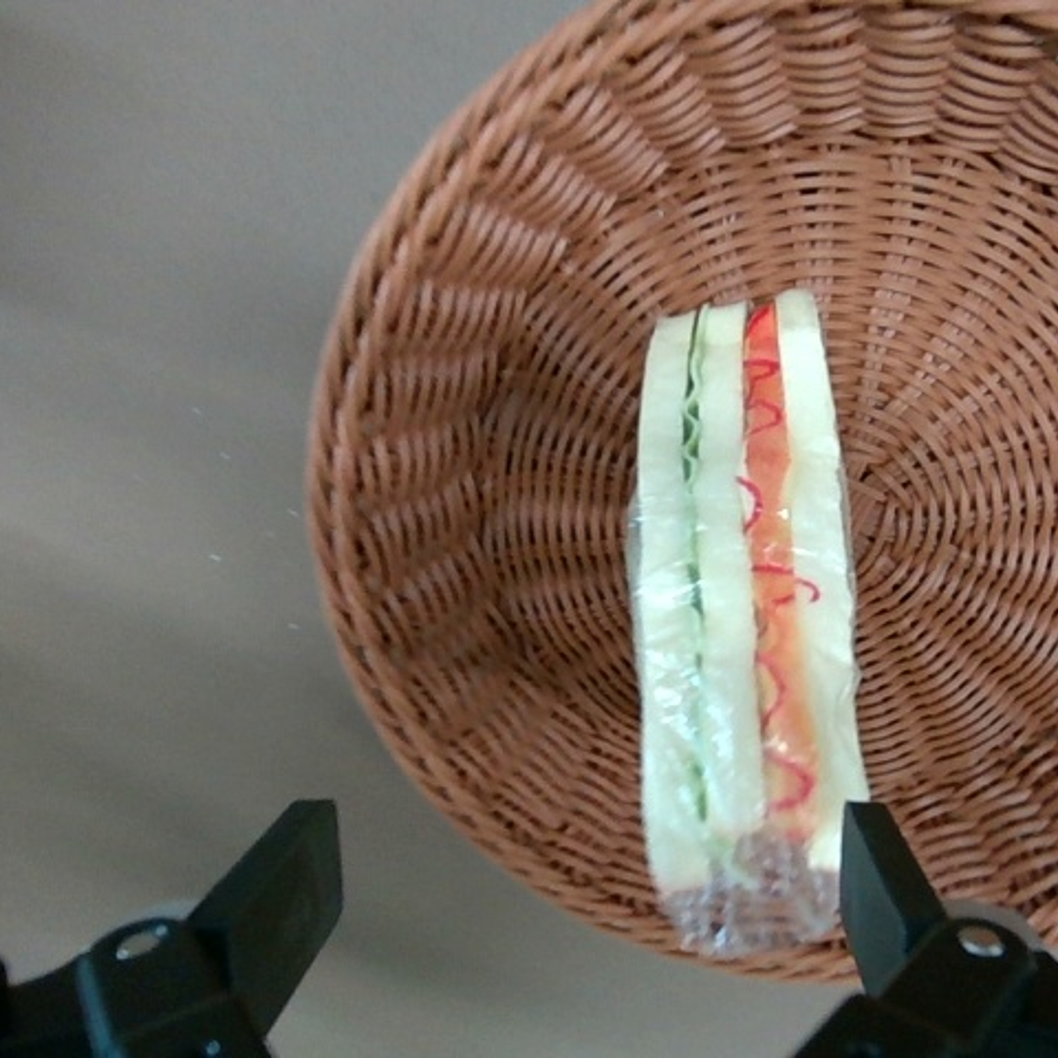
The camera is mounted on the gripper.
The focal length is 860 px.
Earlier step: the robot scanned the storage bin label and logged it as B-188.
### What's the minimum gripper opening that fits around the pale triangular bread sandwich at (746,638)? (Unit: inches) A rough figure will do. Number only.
2

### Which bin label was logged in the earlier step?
B-188

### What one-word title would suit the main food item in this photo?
Sandwich

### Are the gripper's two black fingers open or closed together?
The two black fingers are open, with a wide gap between them.

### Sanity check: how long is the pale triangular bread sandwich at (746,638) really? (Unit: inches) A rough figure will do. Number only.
6

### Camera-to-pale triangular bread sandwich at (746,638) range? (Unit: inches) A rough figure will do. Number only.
8

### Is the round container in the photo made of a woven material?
Yes, it is woven

